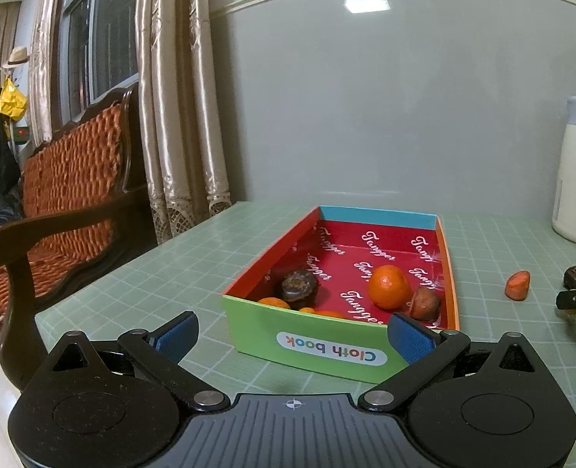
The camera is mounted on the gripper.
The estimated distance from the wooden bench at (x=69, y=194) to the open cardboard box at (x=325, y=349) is 1189 mm.
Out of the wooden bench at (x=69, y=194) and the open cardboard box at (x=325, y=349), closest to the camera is the open cardboard box.
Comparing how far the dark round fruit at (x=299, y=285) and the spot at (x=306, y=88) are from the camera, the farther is the spot at (x=306, y=88).
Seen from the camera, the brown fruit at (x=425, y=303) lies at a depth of 230 mm.
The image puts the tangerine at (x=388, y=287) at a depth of 251 mm.
